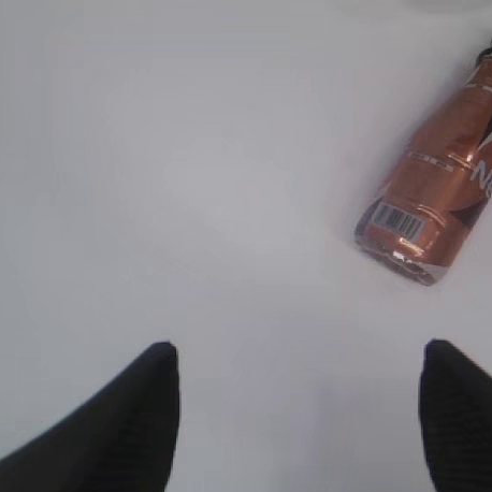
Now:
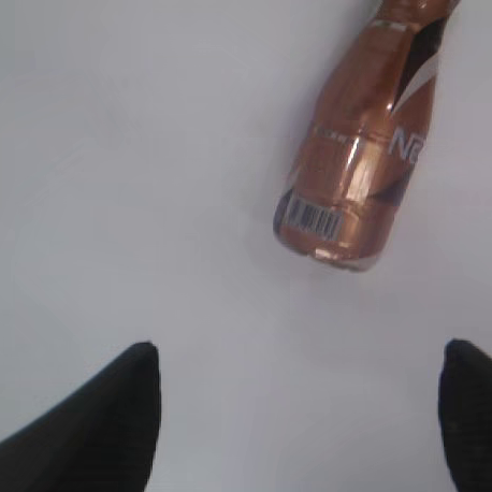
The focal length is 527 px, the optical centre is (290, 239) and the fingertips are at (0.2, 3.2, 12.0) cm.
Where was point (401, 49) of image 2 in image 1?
[489, 105]
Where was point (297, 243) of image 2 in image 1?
[379, 242]
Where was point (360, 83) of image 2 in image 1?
[454, 122]
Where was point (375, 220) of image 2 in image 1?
[450, 235]
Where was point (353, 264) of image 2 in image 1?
[427, 269]
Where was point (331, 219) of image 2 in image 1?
[414, 223]
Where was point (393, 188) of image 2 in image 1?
[470, 211]
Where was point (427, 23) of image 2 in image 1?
out of view
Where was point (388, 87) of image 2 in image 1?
[477, 128]
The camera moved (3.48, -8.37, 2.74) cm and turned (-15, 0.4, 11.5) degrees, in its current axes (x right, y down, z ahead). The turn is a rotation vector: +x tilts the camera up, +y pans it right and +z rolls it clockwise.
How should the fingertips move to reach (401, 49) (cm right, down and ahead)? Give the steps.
Match in image 1: (489, 105)
Lens distortion: small
With the camera's turn undone = (489, 105) rotated by (15, -0.4, -11.5) degrees = (459, -98)
Parallax in y = -98 - 49 = -147 px
Pixels from centre = -98 - 239 = -337 px
Depth = (focal length * move down - pixels from centre * move ahead) / parallax = (527 * (-8.37) - (-337) * 2.74) / (-147) = (-4410.99 - (-923.38)) / (-147) = -3487.61 / (-147) = 23.7 cm
Right of the camera = (x - centre x) * depth / focal length = (401 - 290) * 23.7 / 527 = 5.0 cm
Down from the camera = (y - centre y) * depth / focal length = (49 - 239) * 23.7 / 527 = -8.5 cm
From the fingertips = (right, down, depth) - fingertips = (5.0, -8.5, 23.7) - (0.2, 3.2, 12.0) = (4.8, -11.7, 11.7) cm
Between the fingers? no
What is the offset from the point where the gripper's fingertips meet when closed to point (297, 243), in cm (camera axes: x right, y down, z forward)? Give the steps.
Match in image 1: (379, 242)
Lens distortion: small
With the camera's turn undone = (379, 242) rotated by (15, -0.4, -11.5) degrees = (363, 84)
Parallax in y = 84 - 243 = -159 px
Pixels from centre = 84 - 239 = -155 px
Depth = (focal length * move down - pixels from centre * move ahead) / parallax = (527 * (-8.37) - (-155) * 2.74) / (-159) = (-4410.99 - (-424.7)) / (-159) = -3986.29 / (-159) = 25.1 cm
Right of the camera = (x - centre x) * depth / focal length = (297 - 290) * 25.1 / 527 = 0.3 cm
Down from the camera = (y - centre y) * depth / focal length = (243 - 239) * 25.1 / 527 = 0.2 cm
From the fingertips = (right, down, depth) - fingertips = (0.3, 0.2, 25.1) - (0.2, 3.2, 12.0) = (0.1, -3.0, 13.1) cm
Between the fingers? no
